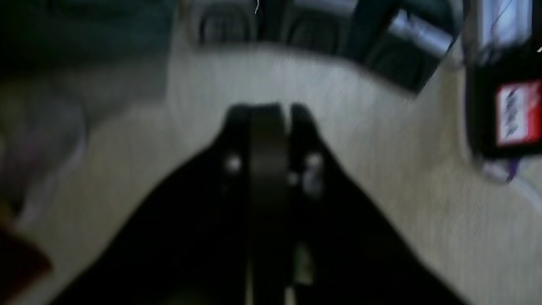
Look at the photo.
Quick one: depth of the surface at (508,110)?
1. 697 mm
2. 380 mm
1
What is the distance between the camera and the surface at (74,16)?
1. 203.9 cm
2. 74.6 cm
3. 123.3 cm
2
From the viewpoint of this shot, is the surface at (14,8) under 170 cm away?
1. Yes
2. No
1
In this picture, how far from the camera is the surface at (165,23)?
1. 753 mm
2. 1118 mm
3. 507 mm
1
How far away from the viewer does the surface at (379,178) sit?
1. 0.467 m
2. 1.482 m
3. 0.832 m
3
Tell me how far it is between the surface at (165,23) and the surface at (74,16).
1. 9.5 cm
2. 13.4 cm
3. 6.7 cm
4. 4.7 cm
2
